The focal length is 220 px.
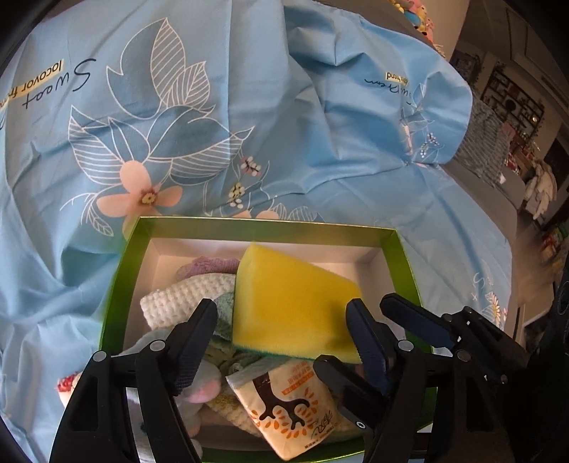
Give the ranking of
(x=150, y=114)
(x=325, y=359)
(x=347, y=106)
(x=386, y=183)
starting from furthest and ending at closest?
(x=386, y=183) > (x=347, y=106) > (x=150, y=114) > (x=325, y=359)

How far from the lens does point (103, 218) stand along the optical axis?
150 mm

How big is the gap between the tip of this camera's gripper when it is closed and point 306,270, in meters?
0.024

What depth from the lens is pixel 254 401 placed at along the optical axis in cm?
9.4

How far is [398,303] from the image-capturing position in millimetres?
123

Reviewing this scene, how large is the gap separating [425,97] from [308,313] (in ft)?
1.739

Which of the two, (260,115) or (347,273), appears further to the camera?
(347,273)

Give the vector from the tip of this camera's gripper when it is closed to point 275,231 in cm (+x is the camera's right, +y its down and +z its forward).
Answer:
(-0.7, -4.6, 8.0)

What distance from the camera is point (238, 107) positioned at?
0.616 feet

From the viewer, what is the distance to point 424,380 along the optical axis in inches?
2.05

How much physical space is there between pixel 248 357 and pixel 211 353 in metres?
0.025

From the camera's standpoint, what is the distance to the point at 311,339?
0.352 feet

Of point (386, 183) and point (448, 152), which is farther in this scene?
point (448, 152)

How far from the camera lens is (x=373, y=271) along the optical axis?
0.254 metres

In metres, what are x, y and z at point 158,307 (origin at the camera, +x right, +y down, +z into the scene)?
(-0.094, 0.049, 0.143)

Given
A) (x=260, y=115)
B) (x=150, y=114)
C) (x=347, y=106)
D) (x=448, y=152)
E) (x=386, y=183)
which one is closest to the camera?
(x=150, y=114)

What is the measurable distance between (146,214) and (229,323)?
0.137 metres

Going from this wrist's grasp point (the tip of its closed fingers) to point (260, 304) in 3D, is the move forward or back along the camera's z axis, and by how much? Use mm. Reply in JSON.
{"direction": "back", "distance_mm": 23}

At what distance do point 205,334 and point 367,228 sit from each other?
0.182 meters

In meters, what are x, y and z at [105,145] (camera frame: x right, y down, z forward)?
(-0.149, -0.082, 0.126)

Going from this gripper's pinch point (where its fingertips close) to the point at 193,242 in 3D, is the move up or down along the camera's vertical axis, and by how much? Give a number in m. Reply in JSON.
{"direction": "up", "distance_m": 0.035}

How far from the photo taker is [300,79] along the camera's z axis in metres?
0.232

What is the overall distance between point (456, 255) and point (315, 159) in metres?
0.316

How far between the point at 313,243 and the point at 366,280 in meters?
0.089

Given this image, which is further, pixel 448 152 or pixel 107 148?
pixel 448 152

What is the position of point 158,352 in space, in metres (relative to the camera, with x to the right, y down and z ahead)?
(-0.048, 0.042, 0.067)

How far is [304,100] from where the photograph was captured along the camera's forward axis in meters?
0.261
